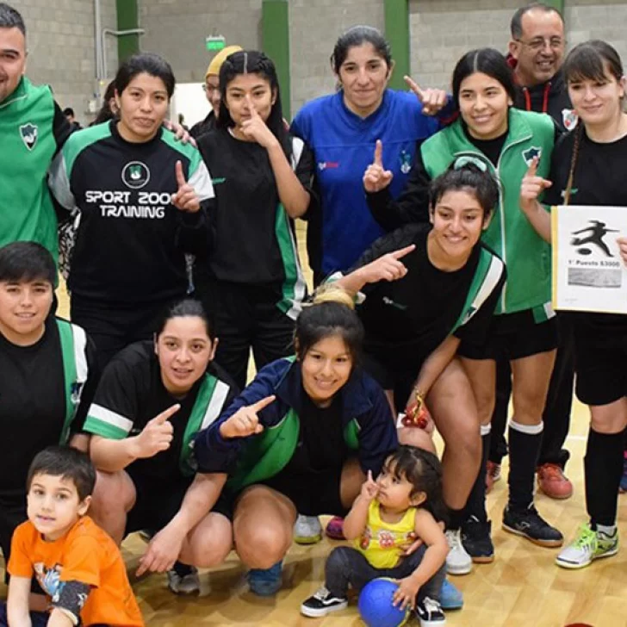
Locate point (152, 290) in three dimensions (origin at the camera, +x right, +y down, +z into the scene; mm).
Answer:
(-569, -81, 3441)

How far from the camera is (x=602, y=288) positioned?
3.10 metres

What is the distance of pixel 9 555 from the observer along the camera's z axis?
309cm

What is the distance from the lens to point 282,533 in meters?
3.16

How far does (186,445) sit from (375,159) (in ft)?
3.86

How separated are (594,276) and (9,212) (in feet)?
6.44

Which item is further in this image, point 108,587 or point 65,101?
point 65,101

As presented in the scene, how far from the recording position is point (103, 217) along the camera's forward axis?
10.9ft

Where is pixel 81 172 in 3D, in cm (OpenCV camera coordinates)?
(-80, -49, 335)

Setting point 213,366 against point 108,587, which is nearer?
point 108,587

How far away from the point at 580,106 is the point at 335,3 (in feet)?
39.5

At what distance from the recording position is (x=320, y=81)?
1462 centimetres

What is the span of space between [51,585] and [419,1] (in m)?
12.9

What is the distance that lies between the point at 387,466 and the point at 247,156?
1222 mm

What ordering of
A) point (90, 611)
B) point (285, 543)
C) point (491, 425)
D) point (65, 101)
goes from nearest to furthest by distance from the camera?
point (90, 611), point (285, 543), point (491, 425), point (65, 101)

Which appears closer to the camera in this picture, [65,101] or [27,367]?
[27,367]

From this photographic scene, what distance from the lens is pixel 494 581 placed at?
131 inches

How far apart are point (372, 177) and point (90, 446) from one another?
1.28m

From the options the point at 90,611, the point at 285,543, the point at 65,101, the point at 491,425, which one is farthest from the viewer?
the point at 65,101

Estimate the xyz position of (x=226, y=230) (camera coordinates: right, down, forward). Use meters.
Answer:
(-0.31, -0.30, 3.49)

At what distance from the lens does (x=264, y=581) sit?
327 centimetres

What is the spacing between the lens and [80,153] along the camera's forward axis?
3.37 m

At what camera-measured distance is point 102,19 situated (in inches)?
583
